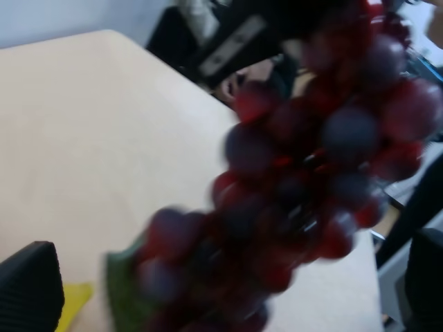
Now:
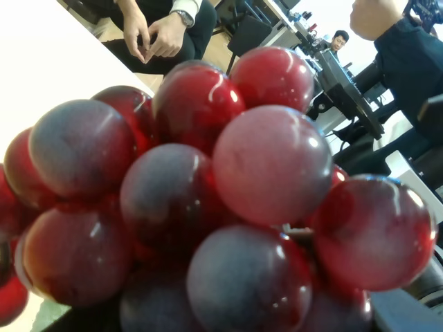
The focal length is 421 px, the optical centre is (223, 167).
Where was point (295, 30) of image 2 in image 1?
hidden
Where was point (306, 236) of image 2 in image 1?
moved
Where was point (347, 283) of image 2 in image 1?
on the gripper
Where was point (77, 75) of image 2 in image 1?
[183, 113]
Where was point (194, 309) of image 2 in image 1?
moved
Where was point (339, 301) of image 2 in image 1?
on the gripper
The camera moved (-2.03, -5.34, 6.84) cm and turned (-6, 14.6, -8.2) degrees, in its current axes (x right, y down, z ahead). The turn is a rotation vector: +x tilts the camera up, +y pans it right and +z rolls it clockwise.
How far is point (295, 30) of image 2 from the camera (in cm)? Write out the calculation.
Same point in image 1: hidden, so can't triangulate
Depth by eye ≈ 474.6 cm
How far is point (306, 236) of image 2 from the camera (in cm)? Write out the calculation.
Same point in image 1: it moved, so can't triangulate
Depth by eye ≈ 8.7 cm
